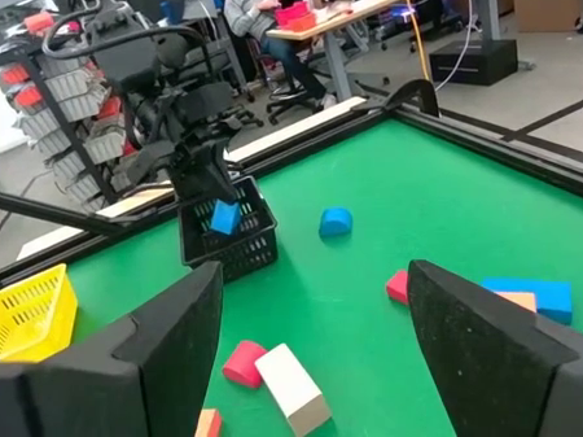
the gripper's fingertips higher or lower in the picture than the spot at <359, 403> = higher
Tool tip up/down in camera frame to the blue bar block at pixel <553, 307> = down
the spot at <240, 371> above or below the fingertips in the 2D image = below
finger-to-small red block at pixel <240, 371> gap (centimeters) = 26.3
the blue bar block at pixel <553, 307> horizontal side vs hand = right
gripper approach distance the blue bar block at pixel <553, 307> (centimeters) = 15.2
